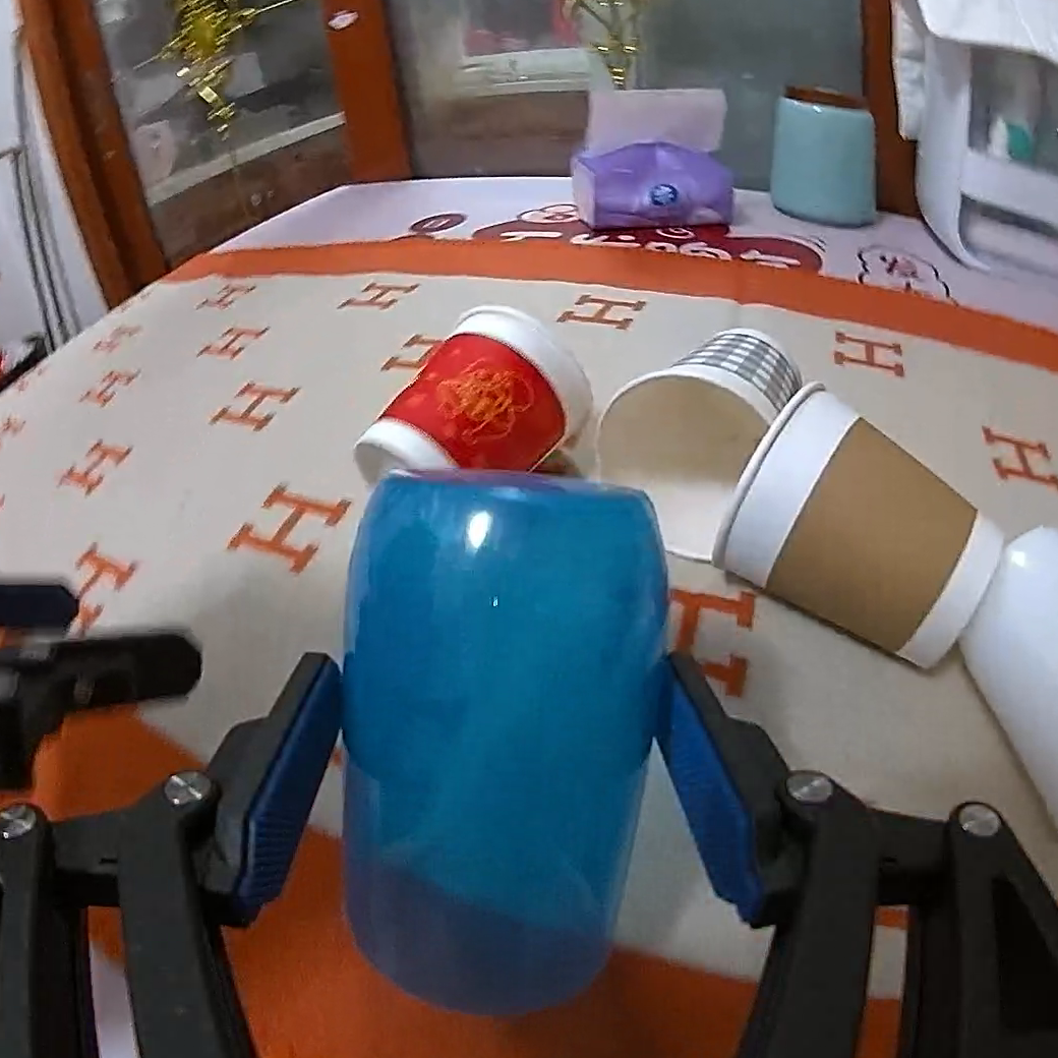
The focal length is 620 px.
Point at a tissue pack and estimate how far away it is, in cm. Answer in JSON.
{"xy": [652, 184], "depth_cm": 47.2}
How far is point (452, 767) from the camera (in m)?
0.10
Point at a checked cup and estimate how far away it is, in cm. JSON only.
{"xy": [698, 422], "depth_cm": 19.2}
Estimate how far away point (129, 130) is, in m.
0.93
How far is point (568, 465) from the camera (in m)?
0.26
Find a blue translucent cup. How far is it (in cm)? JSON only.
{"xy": [498, 738], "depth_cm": 9.6}
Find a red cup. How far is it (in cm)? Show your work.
Position in the image: (477, 412)
Edges: (391, 398), (588, 382)
Size in the image = √((588 - 391)² + (398 - 382)²) = 198 px
True size ≈ 7.4 cm
Depth = focal length · true size / size in the image = 620 · 7.4 / 198 = 23.2 cm
